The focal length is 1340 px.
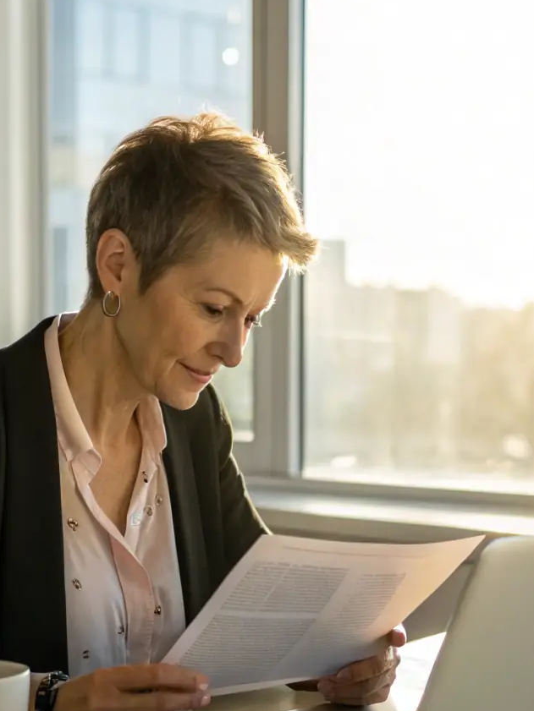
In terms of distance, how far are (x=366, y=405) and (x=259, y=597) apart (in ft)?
5.48

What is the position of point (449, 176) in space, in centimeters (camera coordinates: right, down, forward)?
(37, -36, 270)

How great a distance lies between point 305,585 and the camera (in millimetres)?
1202

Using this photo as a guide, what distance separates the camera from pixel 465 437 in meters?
2.67

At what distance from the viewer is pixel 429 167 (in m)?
2.73

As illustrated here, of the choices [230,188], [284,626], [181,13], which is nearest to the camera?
[284,626]

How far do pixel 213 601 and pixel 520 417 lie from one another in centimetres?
153

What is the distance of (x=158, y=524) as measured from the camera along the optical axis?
161cm

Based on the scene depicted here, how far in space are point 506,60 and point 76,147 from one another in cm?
116

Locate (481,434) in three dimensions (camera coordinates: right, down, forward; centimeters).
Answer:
(42, 16, 265)

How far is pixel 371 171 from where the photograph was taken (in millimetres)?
2823

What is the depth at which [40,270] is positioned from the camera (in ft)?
11.0

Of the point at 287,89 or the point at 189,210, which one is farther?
the point at 287,89

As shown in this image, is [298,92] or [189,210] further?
[298,92]

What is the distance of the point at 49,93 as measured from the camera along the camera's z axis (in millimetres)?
3324

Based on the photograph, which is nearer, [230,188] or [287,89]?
[230,188]

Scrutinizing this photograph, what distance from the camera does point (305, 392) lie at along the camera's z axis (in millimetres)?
2956

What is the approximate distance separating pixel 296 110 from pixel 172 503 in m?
1.51

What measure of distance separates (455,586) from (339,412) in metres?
0.61

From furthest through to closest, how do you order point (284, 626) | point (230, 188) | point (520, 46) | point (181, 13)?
point (181, 13) > point (520, 46) > point (230, 188) > point (284, 626)

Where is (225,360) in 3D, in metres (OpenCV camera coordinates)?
(-0.05, 0.01, 1.55)

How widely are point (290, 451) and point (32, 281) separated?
0.85 meters

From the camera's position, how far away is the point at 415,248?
274 cm
